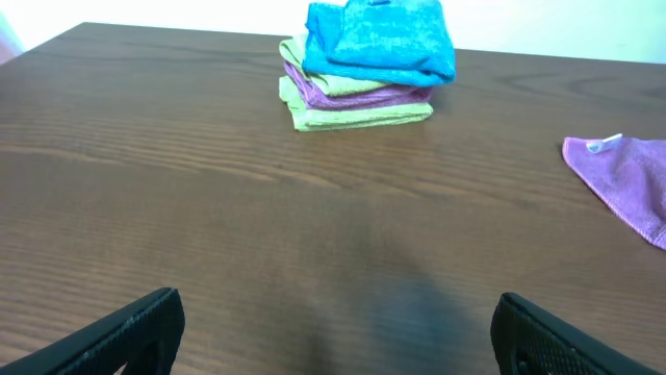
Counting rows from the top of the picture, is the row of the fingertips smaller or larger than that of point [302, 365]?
The row number is smaller for the fingertips.
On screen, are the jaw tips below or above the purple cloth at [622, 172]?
In the image, the jaw tips are below the purple cloth at [622, 172].
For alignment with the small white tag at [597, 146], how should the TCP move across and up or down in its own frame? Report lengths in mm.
Shift 276 mm to the right and 43 mm down.
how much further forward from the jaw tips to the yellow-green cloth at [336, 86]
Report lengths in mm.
About 272 mm.
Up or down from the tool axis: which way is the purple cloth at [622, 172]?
In the end effector's frame, pointing straight at the purple cloth at [622, 172] requires the gripper to move down.
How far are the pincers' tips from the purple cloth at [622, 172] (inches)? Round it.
14 in.
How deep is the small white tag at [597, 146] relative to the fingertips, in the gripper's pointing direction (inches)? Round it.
About 10 in, forward only.
